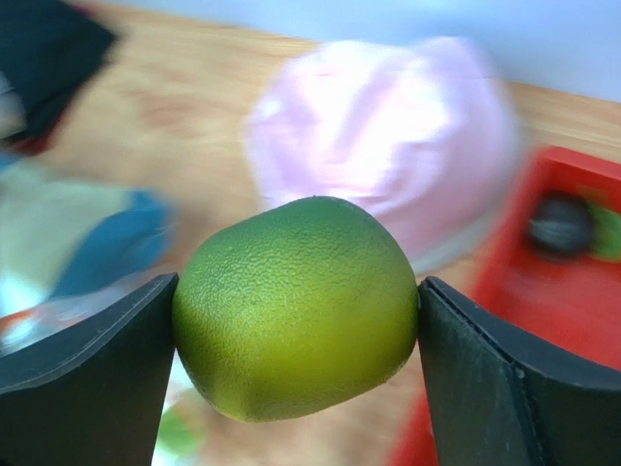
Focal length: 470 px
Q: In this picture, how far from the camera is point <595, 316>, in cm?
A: 41.1 centimetres.
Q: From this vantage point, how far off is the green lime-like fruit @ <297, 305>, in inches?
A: 4.5 inches.
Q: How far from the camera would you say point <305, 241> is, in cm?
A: 12.3 centimetres.
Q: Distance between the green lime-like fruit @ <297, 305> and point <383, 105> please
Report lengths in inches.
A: 11.3 inches.
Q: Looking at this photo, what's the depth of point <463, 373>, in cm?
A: 10.2 centimetres.
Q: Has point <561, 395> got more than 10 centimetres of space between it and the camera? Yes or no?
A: No.
